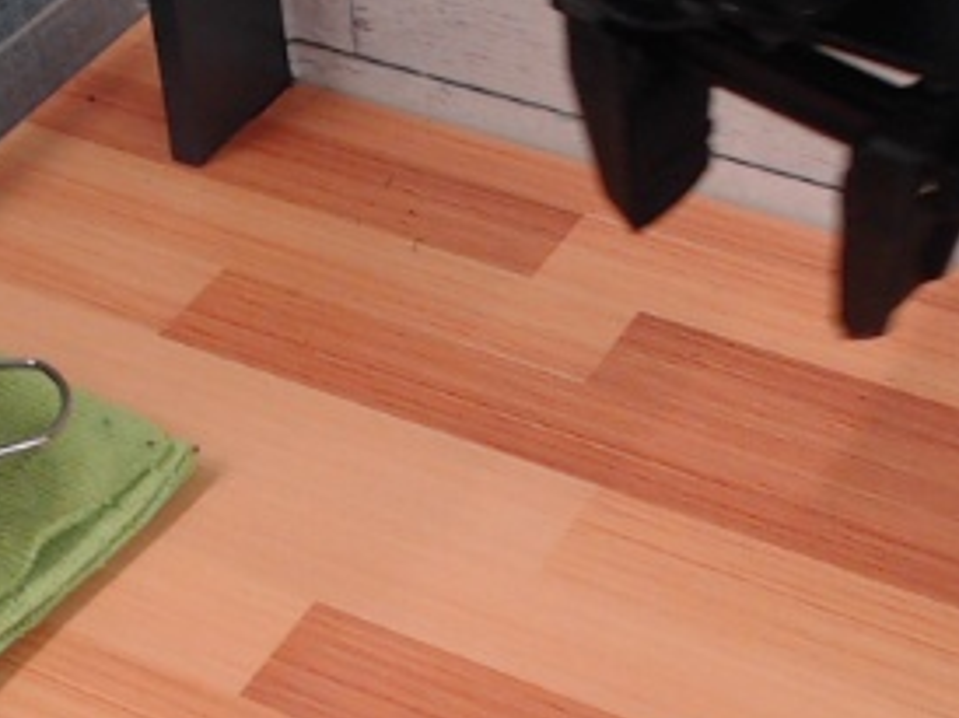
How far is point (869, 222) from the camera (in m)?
0.376
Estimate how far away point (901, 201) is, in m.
0.367
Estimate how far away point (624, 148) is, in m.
0.412
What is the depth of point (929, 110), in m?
0.362
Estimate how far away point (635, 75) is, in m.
0.402
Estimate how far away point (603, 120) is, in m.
0.409
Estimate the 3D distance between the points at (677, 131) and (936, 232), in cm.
5.8
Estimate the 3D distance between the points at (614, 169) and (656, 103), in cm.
1.5
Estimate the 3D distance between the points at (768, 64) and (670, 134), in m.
0.045
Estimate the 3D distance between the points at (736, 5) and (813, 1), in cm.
1.5
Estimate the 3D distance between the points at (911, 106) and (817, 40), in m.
0.020
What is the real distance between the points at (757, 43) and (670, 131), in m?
0.041
